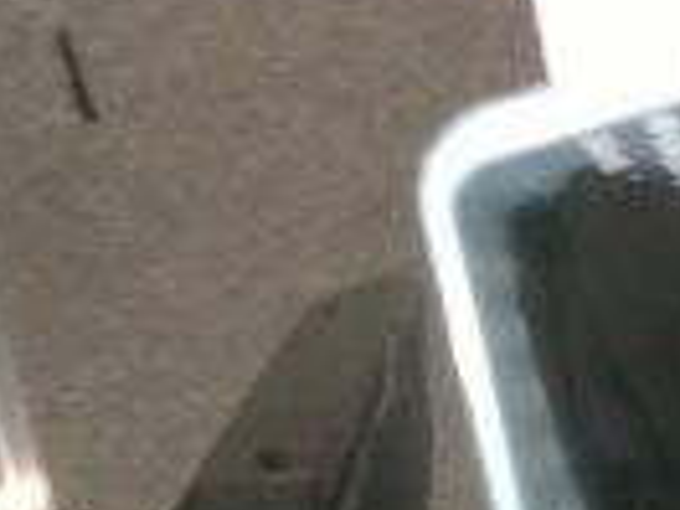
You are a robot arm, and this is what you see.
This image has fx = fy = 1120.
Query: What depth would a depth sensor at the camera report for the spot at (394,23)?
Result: Approx. 104.7 centimeters.
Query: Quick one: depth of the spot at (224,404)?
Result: Approx. 105.1 centimeters.
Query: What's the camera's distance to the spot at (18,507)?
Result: Approx. 110.5 centimeters.
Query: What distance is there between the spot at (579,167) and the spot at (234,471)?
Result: Approx. 18.8 centimeters.
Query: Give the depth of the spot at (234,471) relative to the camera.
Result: Approx. 7.3 centimeters.
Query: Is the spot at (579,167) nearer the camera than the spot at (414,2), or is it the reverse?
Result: The spot at (579,167).
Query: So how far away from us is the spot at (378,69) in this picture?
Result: Approx. 104.6 centimeters.
